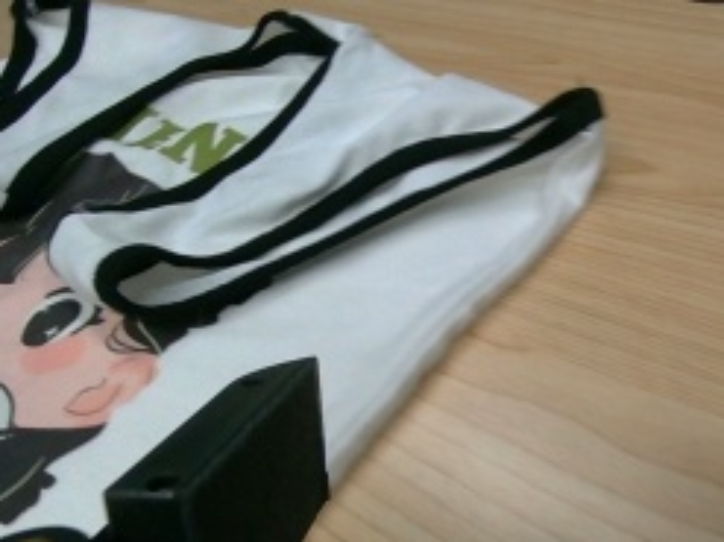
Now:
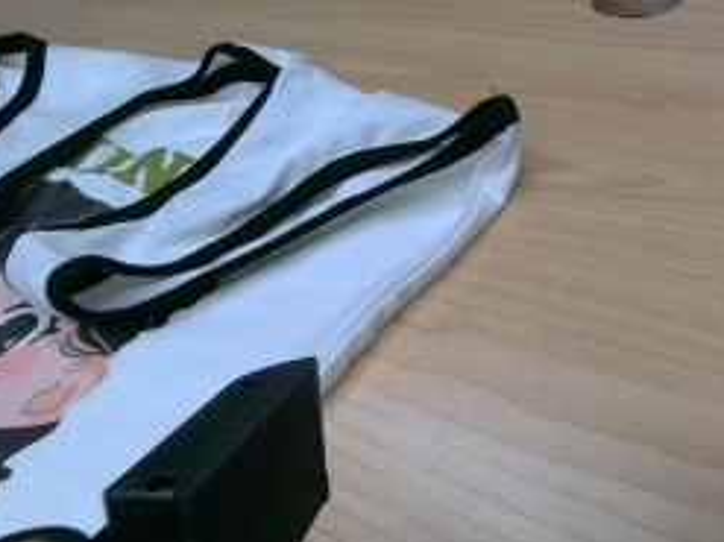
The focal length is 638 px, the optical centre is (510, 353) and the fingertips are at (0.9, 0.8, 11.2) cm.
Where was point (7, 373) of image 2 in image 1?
[49, 366]
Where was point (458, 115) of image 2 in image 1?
[535, 106]
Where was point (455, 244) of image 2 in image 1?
[533, 251]
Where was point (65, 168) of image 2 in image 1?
[110, 140]
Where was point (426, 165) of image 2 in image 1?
[502, 160]
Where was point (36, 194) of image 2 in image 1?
[79, 168]
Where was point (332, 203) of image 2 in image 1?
[398, 196]
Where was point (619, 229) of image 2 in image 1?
[711, 245]
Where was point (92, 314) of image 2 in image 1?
[141, 309]
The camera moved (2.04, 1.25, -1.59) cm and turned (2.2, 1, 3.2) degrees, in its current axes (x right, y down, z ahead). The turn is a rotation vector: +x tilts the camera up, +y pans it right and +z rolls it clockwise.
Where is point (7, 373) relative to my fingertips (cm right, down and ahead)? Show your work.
In image 1: (49, 366)
Lens distortion: small
Without the rotation = (49, 366) rotated by (-2.2, -1, -3.2) degrees = (33, 417)
Shift in y = 417 − 373 = 44 px
Pixels from centre = 417 − 353 = 64 px
Depth = (focal length × move down − pixels from centre × move ahead) / shift = (638 × 1.25 − 64 × (-1.59)) / 44 = (797.5 − (-101.76)) / 44 = 899.26 / 44 = 20.4 cm
Right of the camera ≈ -16.3 cm
Down from the camera ≈ 0.7 cm
Offset = (right, down, depth) − fingertips = (-16.3, 0.7, 20.4) − (0.9, 0.8, 11.2) = (-17.2, -0.1, 9.2) cm
Is that point where the fingertips would close? no
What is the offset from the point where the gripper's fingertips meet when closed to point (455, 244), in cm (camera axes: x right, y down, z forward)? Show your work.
In image 1: (533, 251)
Lens distortion: small
Without the rotation = (533, 251) rotated by (-2.2, -1, -3.2) degrees = (517, 275)
Shift in x = 517 − 455 = 62 px
Pixels from centre = 517 − 510 = 7 px
Depth = (focal length × move right − pixels from centre × move ahead) / shift = (638 × 2.04 − 7 × (-1.59)) / 62 = (1301.52 − (-11.13)) / 62 = 1312.65 / 62 = 21.2 cm
Right of the camera = (x − centre x) × depth / focal length = (455 − 510) × 21.2 / 638 = -1.8 cm
Down from the camera = (y − centre y) × depth / focal length = (244 − 353) × 21.2 / 638 = -3.6 cm
Offset = (right, down, depth) − fingertips = (-1.8, -3.6, 21.2) − (0.9, 0.8, 11.2) = (-2.7, -4.4, 10.0) cm
Is that point where the fingertips would close? no
